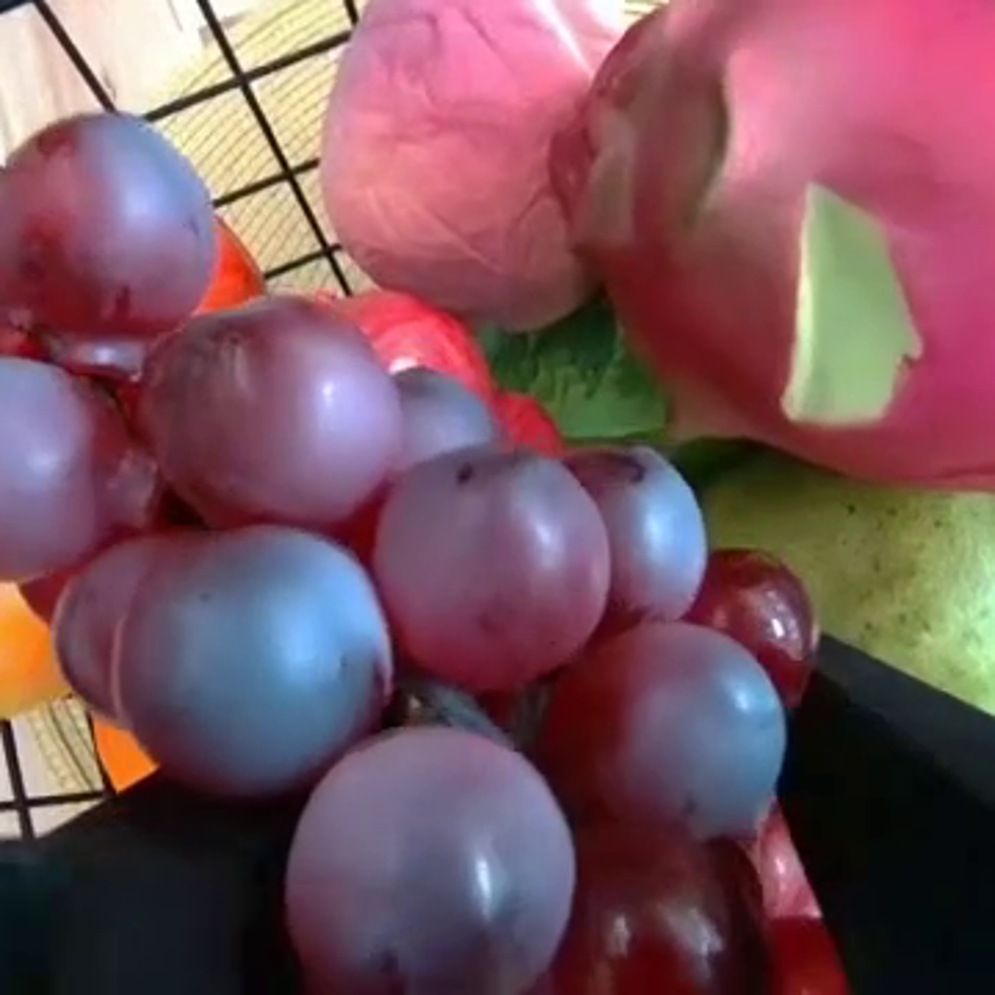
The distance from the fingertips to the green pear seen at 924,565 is 8.9 centimeters.
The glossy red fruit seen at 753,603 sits 2.9 centimeters from the gripper's fingertips.
